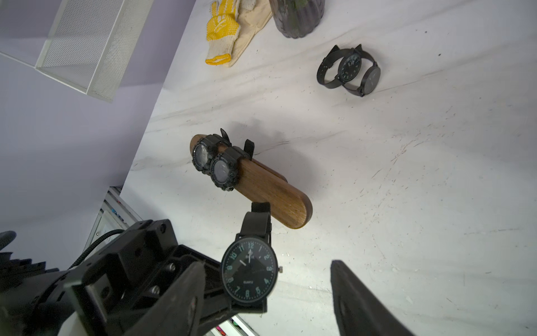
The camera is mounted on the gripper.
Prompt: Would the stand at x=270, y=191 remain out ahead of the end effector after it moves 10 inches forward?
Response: No.

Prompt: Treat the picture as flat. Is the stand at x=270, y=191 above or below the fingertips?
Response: Above.

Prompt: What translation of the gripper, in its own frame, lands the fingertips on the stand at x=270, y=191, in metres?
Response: Right 0.006 metres, then down 0.069 metres, then forward 0.167 metres.

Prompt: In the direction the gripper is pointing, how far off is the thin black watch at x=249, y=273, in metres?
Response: 0.023 metres.

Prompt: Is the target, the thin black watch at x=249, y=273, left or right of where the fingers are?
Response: Left.

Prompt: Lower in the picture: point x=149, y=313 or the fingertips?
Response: Point x=149, y=313.

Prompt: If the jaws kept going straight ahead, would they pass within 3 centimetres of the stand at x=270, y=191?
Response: No.

